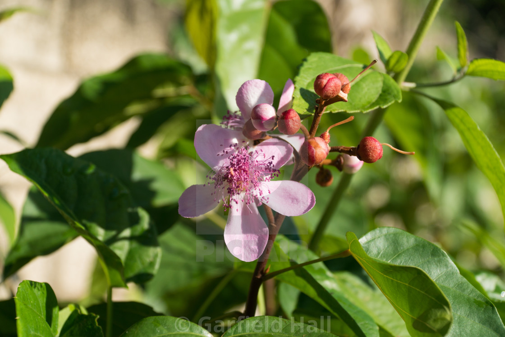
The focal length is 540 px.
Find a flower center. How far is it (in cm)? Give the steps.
Position in the image: (244, 176)
Edge pixels: (216, 200), (273, 155)
Size in pixels = sqrt((273 - 216)^2 + (200 - 155)^2) = 73 px
Physical size ≈ 2.6 cm
Depth = focal length * physical size / size in pixels = 540 * 2.6 / 73 = 19.2 cm
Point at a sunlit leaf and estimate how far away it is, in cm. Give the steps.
Position in the image: (358, 94)
Edge pixels: (295, 80), (401, 92)
Size in pixels = sqrt((401 - 295)^2 + (92 - 80)^2) = 107 px
Physical size ≈ 3.8 cm
Depth = focal length * physical size / size in pixels = 540 * 3.8 / 107 = 19.2 cm
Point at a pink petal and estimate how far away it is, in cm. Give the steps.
Position in the image: (245, 232)
Edge pixels: (242, 201), (249, 261)
Size in pixels = sqrt((249 - 242)^2 + (261 - 201)^2) = 60 px
Physical size ≈ 2.0 cm
Depth = focal length * physical size / size in pixels = 540 * 2.0 / 60 = 18.0 cm
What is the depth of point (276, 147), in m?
0.193
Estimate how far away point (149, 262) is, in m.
0.224
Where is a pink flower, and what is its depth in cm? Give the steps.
Position in the image: (243, 186)
Edge pixels: (208, 124), (268, 239)
Size in pixels = sqrt((268 - 208)^2 + (239 - 124)^2) = 130 px
Physical size ≈ 4.6 cm
Depth = focal length * physical size / size in pixels = 540 * 4.6 / 130 = 19.1 cm
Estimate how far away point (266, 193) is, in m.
0.189
